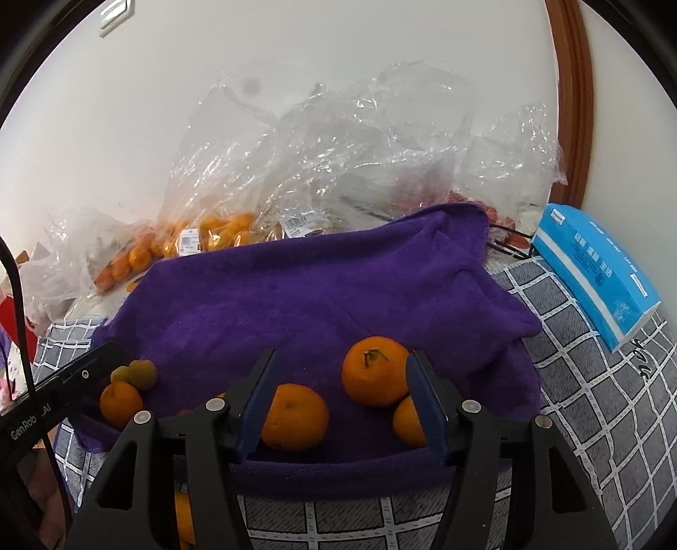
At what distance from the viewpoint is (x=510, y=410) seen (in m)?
0.105

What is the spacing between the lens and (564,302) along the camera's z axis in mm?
173

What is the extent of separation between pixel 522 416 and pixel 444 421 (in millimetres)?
72

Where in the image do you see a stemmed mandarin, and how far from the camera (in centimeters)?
(375, 370), 13.3 centimeters

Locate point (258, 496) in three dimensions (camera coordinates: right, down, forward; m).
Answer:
(-0.048, 0.118, 0.106)

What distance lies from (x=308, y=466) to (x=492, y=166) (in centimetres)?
37.9

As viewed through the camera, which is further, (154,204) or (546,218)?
(154,204)

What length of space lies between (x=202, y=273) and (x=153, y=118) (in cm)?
29.6

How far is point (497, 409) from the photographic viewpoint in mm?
112

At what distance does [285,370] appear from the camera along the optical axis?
0.176 m

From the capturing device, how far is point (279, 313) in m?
0.219

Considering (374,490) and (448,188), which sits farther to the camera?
(448,188)

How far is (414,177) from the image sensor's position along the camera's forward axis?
0.776 ft

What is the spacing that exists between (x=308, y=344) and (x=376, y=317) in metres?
0.057

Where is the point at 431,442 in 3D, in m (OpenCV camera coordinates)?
(0.029, 0.051, 0.072)

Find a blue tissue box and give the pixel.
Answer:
(593, 271)

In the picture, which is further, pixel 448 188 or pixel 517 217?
pixel 517 217

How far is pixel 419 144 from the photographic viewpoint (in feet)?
0.660

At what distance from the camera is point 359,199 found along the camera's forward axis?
0.858 ft
